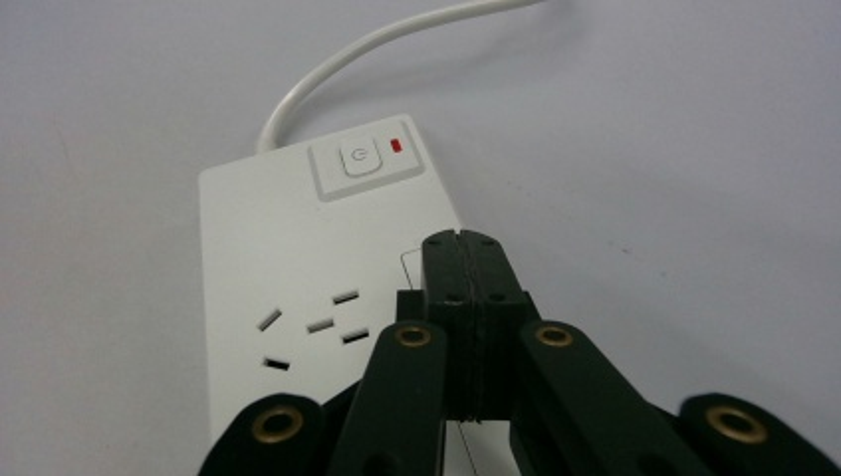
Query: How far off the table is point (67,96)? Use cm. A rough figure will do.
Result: 0
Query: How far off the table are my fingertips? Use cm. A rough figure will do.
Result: 4
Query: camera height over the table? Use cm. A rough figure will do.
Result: 14
